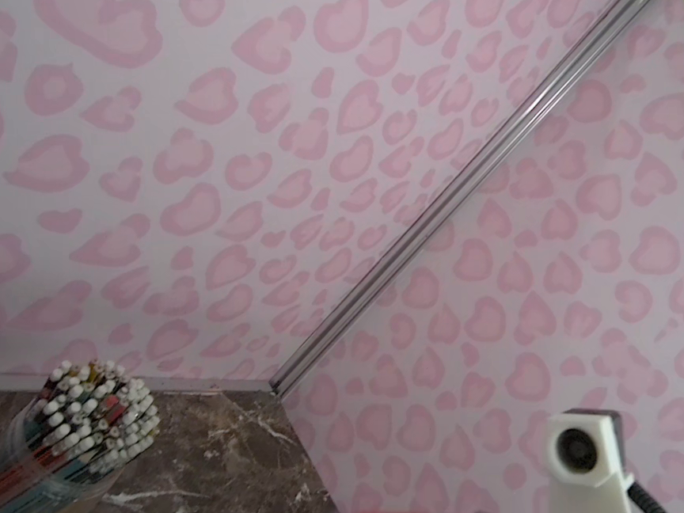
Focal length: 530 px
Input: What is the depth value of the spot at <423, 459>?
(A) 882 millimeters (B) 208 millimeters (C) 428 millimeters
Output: A
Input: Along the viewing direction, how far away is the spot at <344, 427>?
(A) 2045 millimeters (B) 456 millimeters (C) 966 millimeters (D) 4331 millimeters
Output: C
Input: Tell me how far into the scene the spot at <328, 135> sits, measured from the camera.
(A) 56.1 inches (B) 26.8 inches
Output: B
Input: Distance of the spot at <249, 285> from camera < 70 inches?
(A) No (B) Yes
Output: B
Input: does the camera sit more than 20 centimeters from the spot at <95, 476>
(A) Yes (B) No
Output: A
